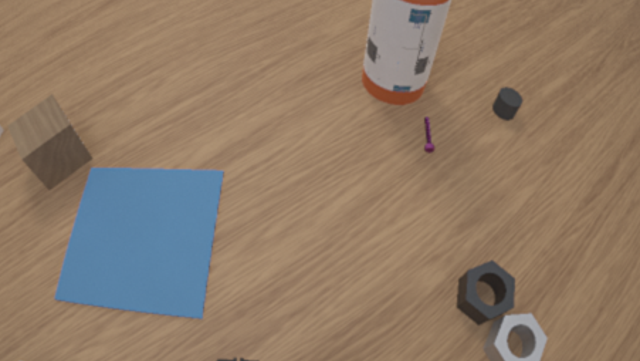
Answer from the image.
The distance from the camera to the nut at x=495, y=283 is 9.5 in.
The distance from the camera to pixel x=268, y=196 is 10.8 in.
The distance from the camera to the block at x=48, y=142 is 9.6 in.
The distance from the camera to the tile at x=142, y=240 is 9.8 in.
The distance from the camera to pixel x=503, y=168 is 11.7 in.
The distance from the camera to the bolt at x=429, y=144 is 11.6 in.
